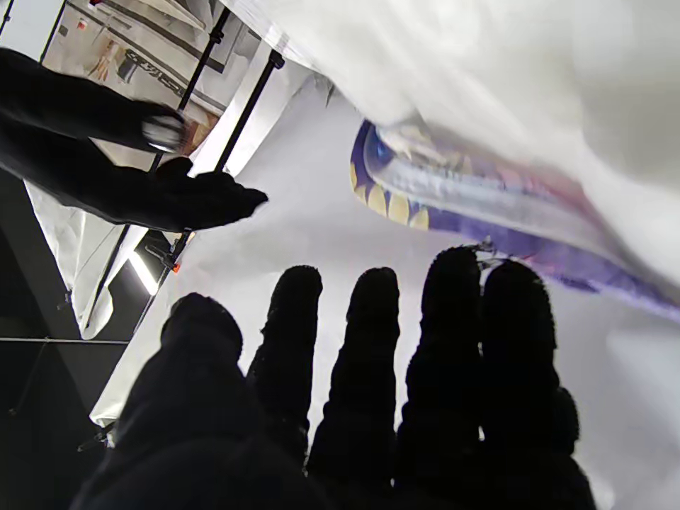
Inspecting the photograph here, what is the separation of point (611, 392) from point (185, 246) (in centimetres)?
94.2

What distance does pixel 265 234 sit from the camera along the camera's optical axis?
86.9 cm

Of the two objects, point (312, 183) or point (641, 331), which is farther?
point (312, 183)

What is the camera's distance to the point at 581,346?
0.61 meters

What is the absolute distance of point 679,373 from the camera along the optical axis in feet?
1.81

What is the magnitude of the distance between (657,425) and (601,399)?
77 millimetres

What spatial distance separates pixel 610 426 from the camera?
1.897ft

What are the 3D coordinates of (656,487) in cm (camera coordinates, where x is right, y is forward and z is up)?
(46.4, 54.5, -34.0)

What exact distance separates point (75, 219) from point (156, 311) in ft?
2.98

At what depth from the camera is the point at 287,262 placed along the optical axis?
0.83m

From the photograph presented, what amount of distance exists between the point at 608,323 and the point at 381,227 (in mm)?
402

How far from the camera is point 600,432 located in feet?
1.91

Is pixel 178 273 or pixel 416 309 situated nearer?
pixel 416 309

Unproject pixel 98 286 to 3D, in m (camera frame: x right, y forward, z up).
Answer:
(-0.909, 1.444, -0.120)

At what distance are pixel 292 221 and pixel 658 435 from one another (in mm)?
724

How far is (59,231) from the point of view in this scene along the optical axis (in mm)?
1655

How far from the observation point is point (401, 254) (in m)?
0.71

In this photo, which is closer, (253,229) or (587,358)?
(587,358)

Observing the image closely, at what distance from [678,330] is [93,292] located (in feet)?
5.53

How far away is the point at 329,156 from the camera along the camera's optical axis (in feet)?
2.69

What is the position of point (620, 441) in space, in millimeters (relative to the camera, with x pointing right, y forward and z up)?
(426, 570, -283)
